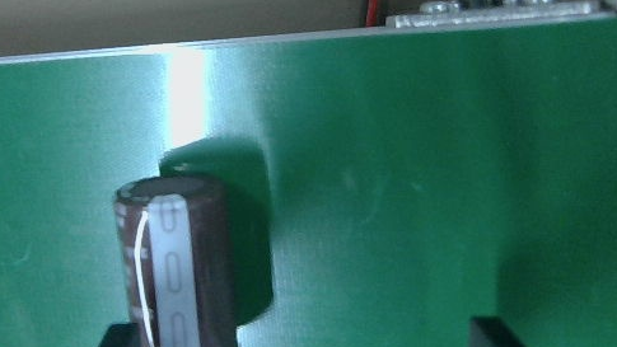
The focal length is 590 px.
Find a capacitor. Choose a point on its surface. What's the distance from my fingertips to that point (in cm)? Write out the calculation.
Where the fingertips would meet: at (301, 336), depth ≈ 16.0 cm
Capacitor: at (173, 233), depth ≈ 15.3 cm
Forward = object depth − fingertip depth = 15.3 − 16.0 = -0.7 cm
Right of the fingertips ≈ -3.4 cm
Down from the fingertips ≈ -2.9 cm
Total distance = √(forward² + right² + down²) = √((-0.7)² + (-3.4)² + (-2.9)²) = 4.5 cm
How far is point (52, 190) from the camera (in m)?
0.189
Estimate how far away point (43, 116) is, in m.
0.185
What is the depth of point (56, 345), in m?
0.199
